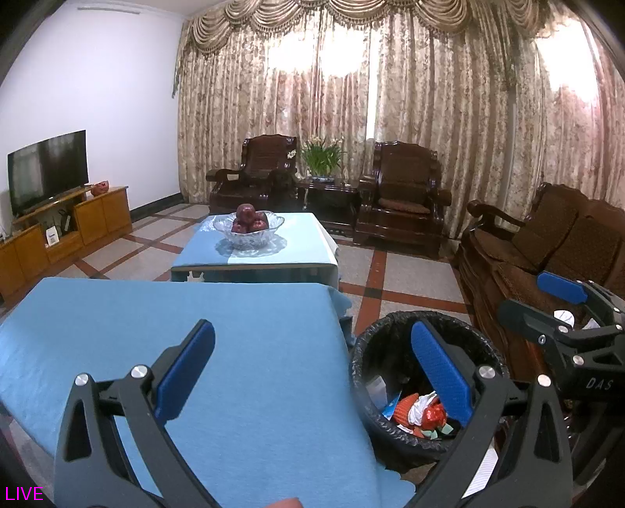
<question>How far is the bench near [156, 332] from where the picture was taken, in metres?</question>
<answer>0.45 m</answer>
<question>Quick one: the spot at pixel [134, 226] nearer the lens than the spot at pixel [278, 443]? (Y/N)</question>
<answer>N</answer>
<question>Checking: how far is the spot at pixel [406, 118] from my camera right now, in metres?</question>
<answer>2.25 m</answer>
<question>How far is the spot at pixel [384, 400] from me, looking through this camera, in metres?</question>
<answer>0.51 m</answer>
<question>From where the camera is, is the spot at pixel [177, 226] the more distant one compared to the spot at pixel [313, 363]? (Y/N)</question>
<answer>Y</answer>
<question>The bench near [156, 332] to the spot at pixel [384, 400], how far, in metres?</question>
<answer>0.57 m</answer>
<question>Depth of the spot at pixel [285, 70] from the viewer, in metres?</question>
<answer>2.36 m</answer>
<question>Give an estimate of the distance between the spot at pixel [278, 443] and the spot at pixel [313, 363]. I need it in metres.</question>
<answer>0.18 m</answer>
